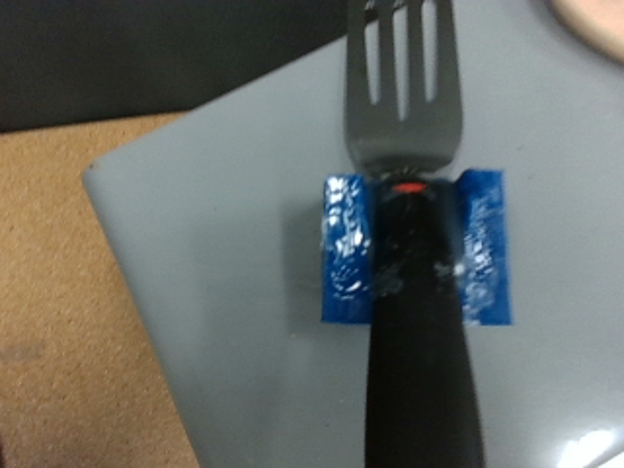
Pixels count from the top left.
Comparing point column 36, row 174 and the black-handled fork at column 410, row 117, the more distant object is point column 36, row 174.
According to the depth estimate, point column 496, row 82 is 23 cm from the camera.
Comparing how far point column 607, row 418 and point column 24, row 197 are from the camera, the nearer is point column 607, row 418.
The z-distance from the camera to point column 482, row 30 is 24 cm.
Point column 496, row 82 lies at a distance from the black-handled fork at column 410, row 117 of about 4 cm.
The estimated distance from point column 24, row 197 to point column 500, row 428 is 46 cm.
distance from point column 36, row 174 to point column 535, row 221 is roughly 45 cm
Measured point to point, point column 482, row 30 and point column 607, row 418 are 15 cm apart.
